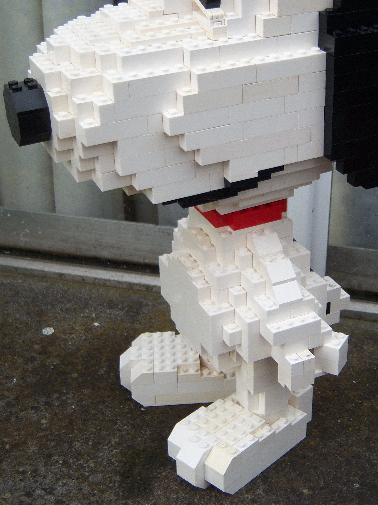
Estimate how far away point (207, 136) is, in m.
0.410
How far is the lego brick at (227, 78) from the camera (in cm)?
40.4
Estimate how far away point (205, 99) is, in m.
0.400
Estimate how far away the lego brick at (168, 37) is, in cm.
41.0
